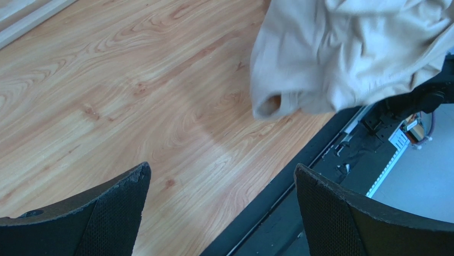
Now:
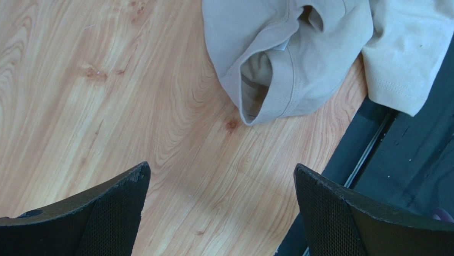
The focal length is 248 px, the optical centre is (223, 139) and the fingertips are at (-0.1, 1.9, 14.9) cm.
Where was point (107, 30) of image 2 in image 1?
[115, 91]
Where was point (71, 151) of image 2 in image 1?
[41, 157]
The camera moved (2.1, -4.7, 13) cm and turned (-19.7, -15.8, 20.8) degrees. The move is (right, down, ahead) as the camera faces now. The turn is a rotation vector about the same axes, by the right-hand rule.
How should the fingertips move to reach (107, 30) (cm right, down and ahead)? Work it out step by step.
Same point in image 1: (115, 91)
Lens distortion: small
Corrected for the turn = (115, 91) rotated by (19.7, 15.8, -20.8) degrees = (156, 35)
Shift in x = 156 − 107 = 49 px
Pixels from centre = 156 − 223 = -67 px
Depth = (focal length × move right − pixels from centre × move ahead) / shift = (248 × 2.1 − (-67) × 13) / 49 = (520.8 − (-871)) / 49 = 1391.8 / 49 = 28.4 cm
Right of the camera ≈ -13.4 cm
Down from the camera ≈ -12.6 cm
From the fingertips = (right, down, depth) − fingertips = (-13.4, -12.6, 28.4) − (-0.1, 1.9, 14.9) = (-13.3, -14.5, 13.5) cm
Is that point where the fingertips would close? no
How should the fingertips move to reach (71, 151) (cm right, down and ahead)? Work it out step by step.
Same point in image 1: (41, 157)
Lens distortion: small
Corrected for the turn = (41, 157) rotated by (19.7, 15.8, -20.8) degrees = (131, 119)
Shift in x = 131 − 71 = 60 px
Pixels from centre = 131 − 223 = -92 px
Depth = (focal length × move right − pixels from centre × move ahead) / shift = (248 × 2.1 − (-92) × 13) / 60 = (520.8 − (-1196)) / 60 = 1716.8 / 60 = 28.6 cm
Right of the camera ≈ -17.7 cm
Down from the camera ≈ 1.3 cm
From the fingertips = (right, down, depth) − fingertips = (-17.7, 1.3, 28.6) − (-0.1, 1.9, 14.9) = (-17.6, -0.6, 13.7) cm
Is that point where the fingertips would close? no
